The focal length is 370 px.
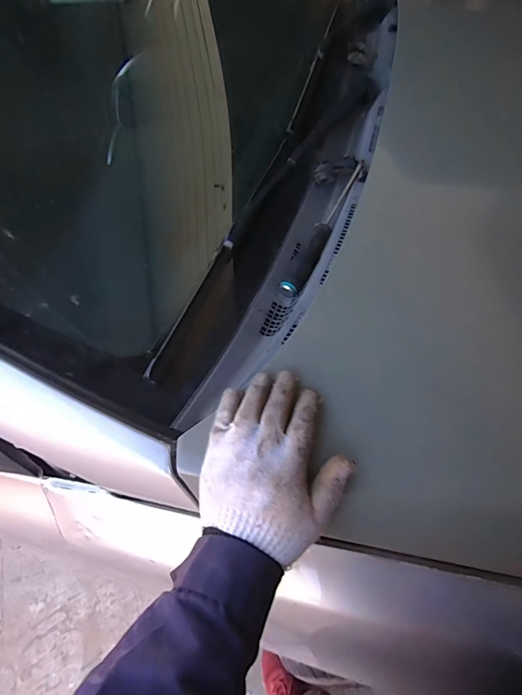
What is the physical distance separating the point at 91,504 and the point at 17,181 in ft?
3.391

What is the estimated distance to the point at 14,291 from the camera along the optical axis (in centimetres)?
38.4

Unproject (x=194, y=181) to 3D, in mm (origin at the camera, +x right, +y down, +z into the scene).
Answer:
(-259, -649, 1459)

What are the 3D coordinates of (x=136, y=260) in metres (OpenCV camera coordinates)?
(-0.477, -0.333, 1.429)

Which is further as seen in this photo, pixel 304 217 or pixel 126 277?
pixel 126 277

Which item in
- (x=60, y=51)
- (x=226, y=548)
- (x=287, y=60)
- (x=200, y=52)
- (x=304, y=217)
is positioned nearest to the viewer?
(x=226, y=548)

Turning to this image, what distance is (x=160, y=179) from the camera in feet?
5.056

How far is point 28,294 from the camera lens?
388 millimetres

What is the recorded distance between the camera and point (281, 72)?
71.4 centimetres

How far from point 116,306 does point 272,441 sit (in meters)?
1.233

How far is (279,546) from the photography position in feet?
1.063

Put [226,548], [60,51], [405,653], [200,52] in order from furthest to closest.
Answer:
[200,52], [60,51], [405,653], [226,548]

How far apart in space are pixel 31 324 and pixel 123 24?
1760 mm

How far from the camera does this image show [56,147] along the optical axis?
3.770 ft

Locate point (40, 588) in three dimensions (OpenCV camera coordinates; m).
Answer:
(-0.879, 0.962, 1.489)

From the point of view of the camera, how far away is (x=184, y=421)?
410 mm

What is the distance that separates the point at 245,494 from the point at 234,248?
0.976 feet

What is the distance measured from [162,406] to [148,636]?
0.652 feet

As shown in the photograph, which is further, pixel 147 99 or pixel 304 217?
pixel 147 99

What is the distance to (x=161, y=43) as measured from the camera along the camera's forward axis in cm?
142.4

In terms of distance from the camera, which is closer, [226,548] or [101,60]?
[226,548]

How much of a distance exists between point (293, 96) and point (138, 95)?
122.8 centimetres

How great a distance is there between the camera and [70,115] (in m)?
1.513
